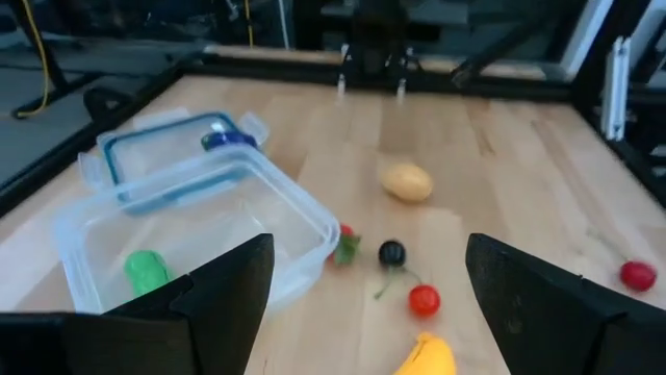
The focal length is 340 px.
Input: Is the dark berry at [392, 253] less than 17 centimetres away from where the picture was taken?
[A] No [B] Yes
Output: [A] No
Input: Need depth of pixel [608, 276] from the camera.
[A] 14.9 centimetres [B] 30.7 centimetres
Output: [B] 30.7 centimetres
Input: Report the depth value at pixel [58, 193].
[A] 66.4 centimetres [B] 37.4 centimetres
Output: [B] 37.4 centimetres
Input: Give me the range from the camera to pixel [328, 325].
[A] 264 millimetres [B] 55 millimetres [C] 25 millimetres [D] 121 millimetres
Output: [A] 264 millimetres
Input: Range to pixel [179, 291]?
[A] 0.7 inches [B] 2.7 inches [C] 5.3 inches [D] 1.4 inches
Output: [B] 2.7 inches
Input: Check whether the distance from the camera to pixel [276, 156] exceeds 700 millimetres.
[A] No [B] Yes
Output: [A] No
